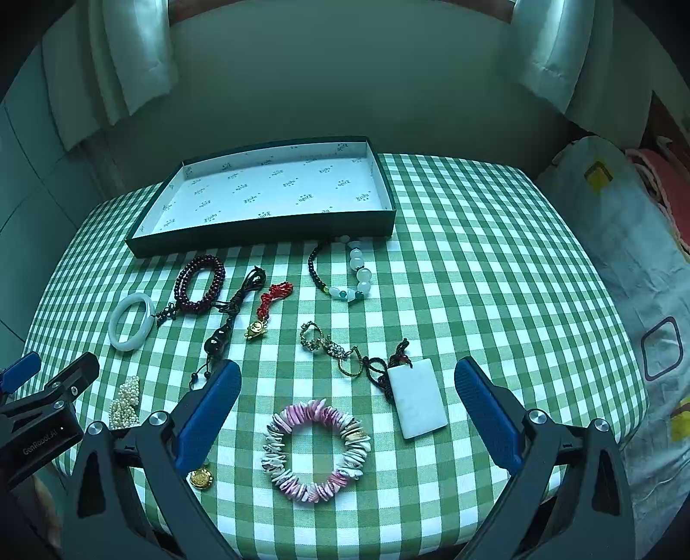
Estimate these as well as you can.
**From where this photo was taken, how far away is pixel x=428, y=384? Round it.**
0.18 m.

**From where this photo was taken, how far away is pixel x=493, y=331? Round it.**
0.22 m.

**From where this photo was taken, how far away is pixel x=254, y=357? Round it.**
0.20 m.

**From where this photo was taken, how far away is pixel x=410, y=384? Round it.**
0.18 m.

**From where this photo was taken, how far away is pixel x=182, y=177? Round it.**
0.36 m.

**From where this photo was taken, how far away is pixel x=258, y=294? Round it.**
0.24 m.

